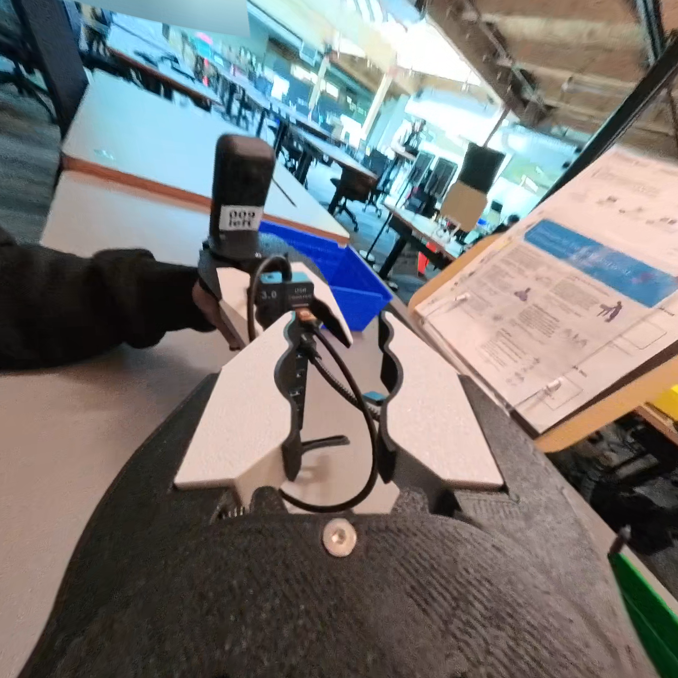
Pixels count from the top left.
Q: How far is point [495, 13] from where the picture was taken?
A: Its depth is about 161.1 in.
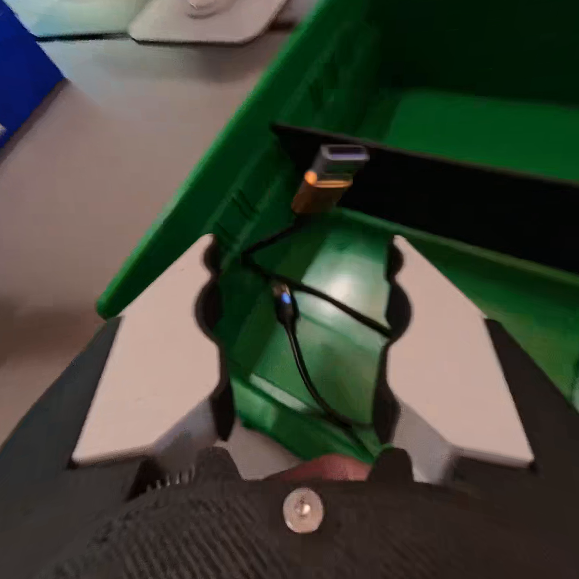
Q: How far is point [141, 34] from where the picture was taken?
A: Its depth is about 18.1 in.
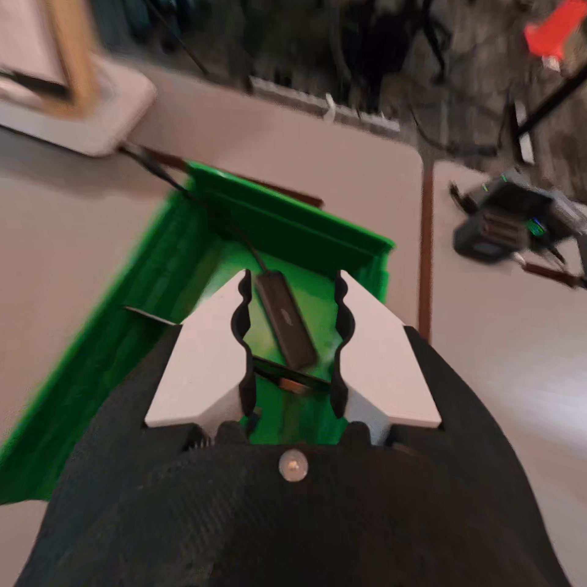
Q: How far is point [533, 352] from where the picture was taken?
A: Its depth is about 13.7 in.
